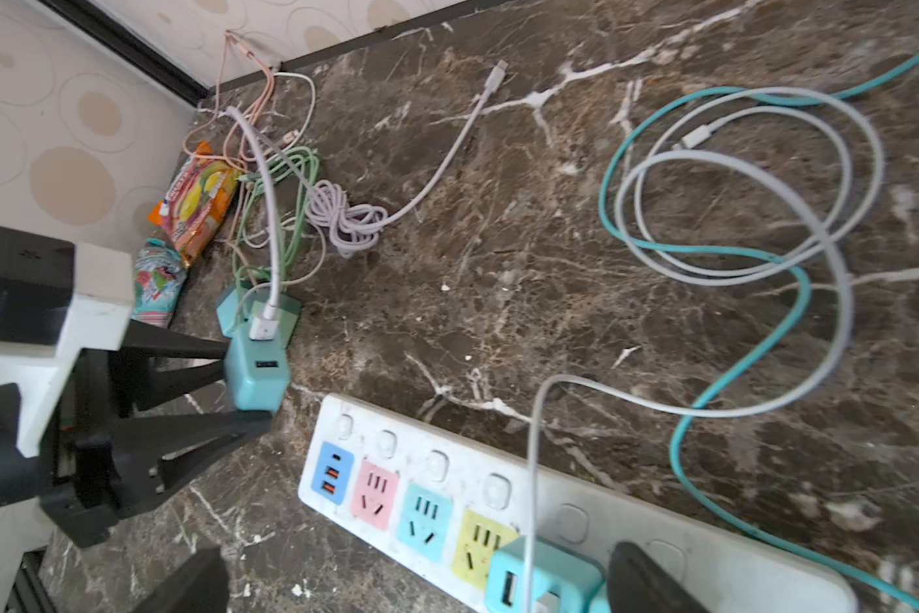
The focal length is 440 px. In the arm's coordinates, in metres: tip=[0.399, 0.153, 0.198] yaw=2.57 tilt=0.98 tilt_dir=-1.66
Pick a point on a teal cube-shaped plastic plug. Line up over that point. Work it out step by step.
Teal cube-shaped plastic plug: at (568, 576)
Going straight down, the gripper lands at: (591, 526)
Error right in the image ≈ -0.002 m
Error up in the image ≈ -0.016 m
Image right, in the arm's axes = (cos(yaw), sin(yaw)) = (cos(2.57), sin(2.57)) = (-0.841, 0.541)
Image up, in the arm's axes = (-sin(yaw), cos(yaw)) = (-0.541, -0.841)
Move = error right · image right + error up · image up = -0.002 · (-0.841, 0.541) + (-0.016) · (-0.541, -0.841) = (0.010, 0.012) m
New position = tip + move = (0.399, 0.153) + (0.010, 0.012) = (0.409, 0.165) m
Distance to move = √(0.010² + 0.012²) = 0.016 m
Lined up before the move (within 0.02 m)? 0.016 < 0.02, so yes
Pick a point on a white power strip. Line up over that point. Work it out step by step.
White power strip: at (420, 489)
Going straight down, the gripper lands at: (591, 526)
Error right in the image ≈ -0.100 m
Error up in the image ≈ 0.017 m
Image right, in the arm's axes = (cos(yaw), sin(yaw)) = (cos(2.57), sin(2.57)) = (-0.841, 0.541)
Image up, in the arm's axes = (-sin(yaw), cos(yaw)) = (-0.541, -0.841)
Move = error right · image right + error up · image up = -0.100 · (-0.841, 0.541) + 0.017 · (-0.541, -0.841) = (0.075, -0.068) m
New position = tip + move = (0.399, 0.153) + (0.075, -0.068) = (0.474, 0.085) m
Distance to move = √(0.075² + (-0.068)²) = 0.101 m
Lined up before the move (within 0.02 m)? 0.101 ≥ 0.02, so no
